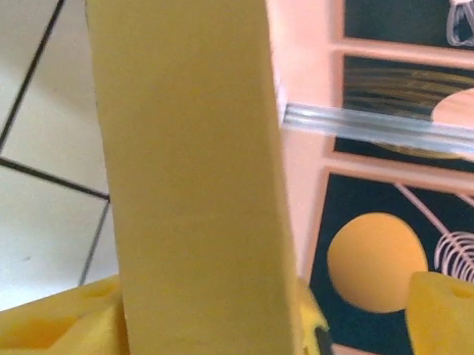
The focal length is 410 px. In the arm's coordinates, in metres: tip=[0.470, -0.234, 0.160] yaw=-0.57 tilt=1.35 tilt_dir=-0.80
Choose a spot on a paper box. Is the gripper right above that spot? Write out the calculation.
Paper box: at (187, 130)
Where the gripper would land: left of the picture
Error right in the picture ≈ -0.005 m (measured parallel to the ground, though from here the point appears right of the landing spot)
Error up in the picture ≈ 0.048 m
Picture right, in the arm's axes = (cos(yaw), sin(yaw)) = (cos(-0.57), sin(-0.57)) = (0.842, -0.540)
Picture up, in the arm's axes = (-sin(yaw), cos(yaw)) = (0.540, 0.842)
Move = error right · picture right + error up · picture up = -0.005 · (0.842, -0.540) + 0.048 · (0.540, 0.842) = (0.022, 0.043) m
New position = tip + move = (0.470, -0.234) + (0.022, 0.043) = (0.492, -0.191) m
Length of the move = √(0.022² + 0.043²) = 0.048 m
Lined up (within 0.02 m)? 0.048 ≥ 0.02, so no
